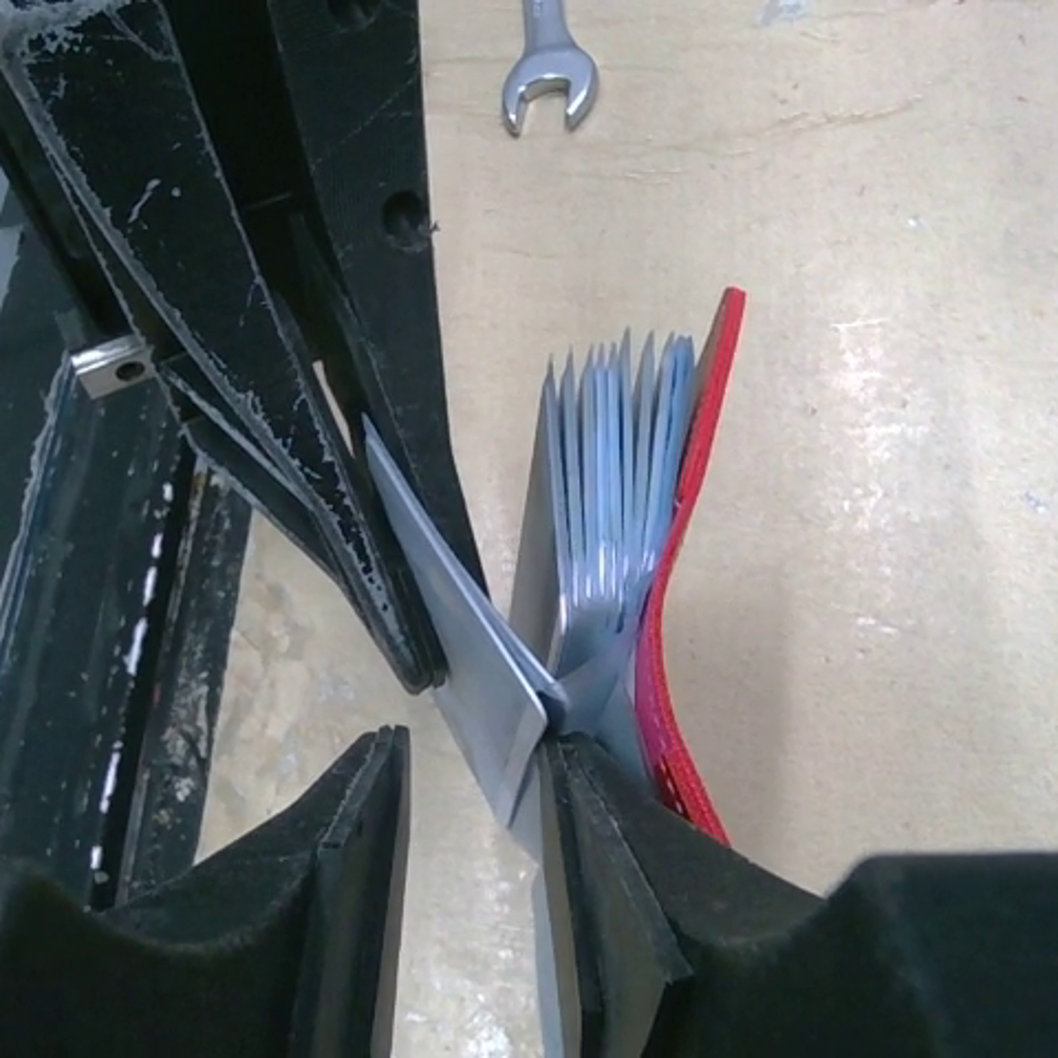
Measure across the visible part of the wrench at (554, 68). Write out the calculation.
Actual span ≈ 3.1 cm
Opposite edges: (514, 68), (596, 68)
Span in pixels = 596 − 514 = 82 px
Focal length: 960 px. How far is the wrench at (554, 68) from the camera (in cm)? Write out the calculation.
Depth = focal length × actual span / span in pixels = 960 × 3.1 / 82 = 36.3 cm
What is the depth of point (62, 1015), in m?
0.037
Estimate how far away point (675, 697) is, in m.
0.257
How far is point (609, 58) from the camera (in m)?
0.337
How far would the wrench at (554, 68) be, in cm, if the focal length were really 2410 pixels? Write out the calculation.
Depth = focal length × actual span / span in pixels = 2410 × 3.1 / 82 = 91.1 cm
